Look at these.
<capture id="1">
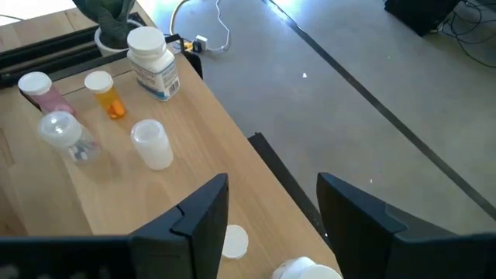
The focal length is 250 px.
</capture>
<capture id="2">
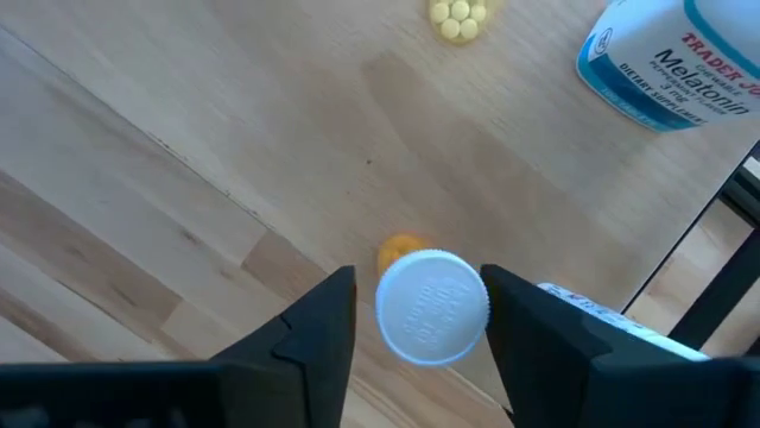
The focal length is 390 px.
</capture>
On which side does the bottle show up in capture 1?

Left.

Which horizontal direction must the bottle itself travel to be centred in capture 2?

Left.

